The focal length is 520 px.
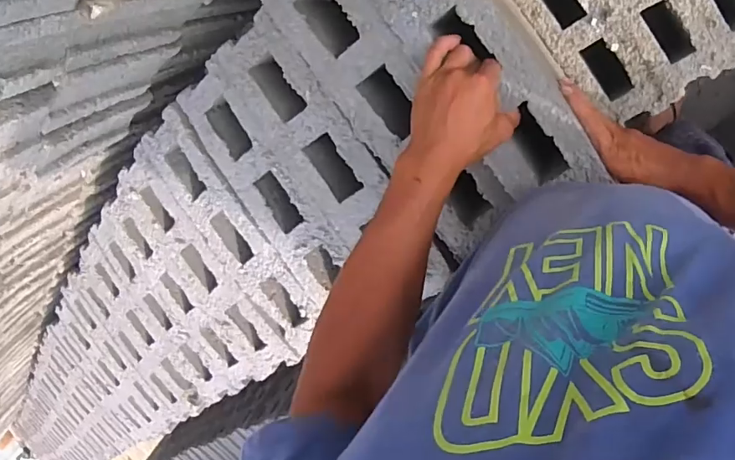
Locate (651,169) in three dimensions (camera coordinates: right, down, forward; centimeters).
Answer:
(26.7, -6.2, 43.5)

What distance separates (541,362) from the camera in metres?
0.214

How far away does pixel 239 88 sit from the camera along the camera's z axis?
59.5 centimetres

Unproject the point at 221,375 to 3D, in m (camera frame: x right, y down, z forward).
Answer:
(-0.270, 0.248, 0.872)

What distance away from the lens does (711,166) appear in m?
0.393

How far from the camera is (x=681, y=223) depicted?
0.319 meters

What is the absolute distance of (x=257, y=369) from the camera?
0.813m

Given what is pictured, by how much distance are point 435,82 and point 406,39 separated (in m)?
0.064

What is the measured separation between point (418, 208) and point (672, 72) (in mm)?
400

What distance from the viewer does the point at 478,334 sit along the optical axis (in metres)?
0.253

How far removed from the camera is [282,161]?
61.6cm

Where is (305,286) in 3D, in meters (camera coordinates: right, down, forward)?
(-0.085, 0.074, 0.686)

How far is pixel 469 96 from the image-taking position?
0.434 m

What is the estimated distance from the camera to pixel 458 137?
436mm
